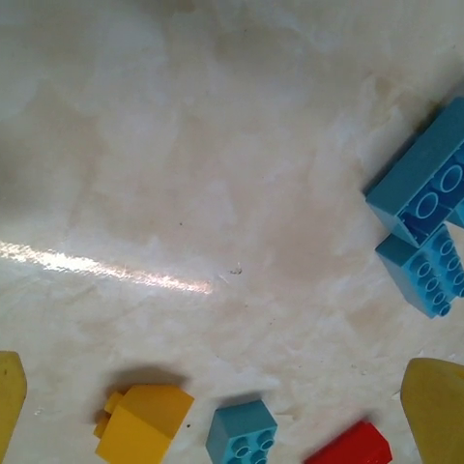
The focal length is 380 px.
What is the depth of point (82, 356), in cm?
16.3
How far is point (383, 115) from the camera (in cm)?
16.9
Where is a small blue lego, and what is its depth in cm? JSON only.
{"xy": [459, 150], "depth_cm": 16.9}
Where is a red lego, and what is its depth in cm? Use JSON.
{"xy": [360, 445], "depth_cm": 28.5}
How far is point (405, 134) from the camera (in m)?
0.180
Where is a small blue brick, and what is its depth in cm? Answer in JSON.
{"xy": [242, 432], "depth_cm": 20.6}
